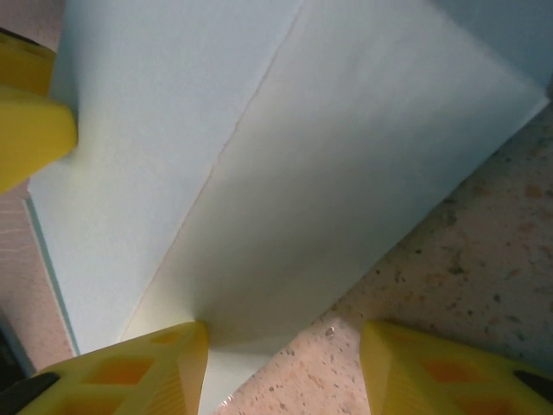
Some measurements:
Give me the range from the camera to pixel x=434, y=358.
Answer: 7.1 centimeters.
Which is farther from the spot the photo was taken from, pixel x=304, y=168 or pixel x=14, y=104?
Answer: Pixel x=14, y=104.
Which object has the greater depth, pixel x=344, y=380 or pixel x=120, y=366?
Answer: Pixel x=344, y=380.
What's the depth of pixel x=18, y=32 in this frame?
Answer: 29.6 centimeters.
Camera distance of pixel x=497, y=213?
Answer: 7.3 centimeters.
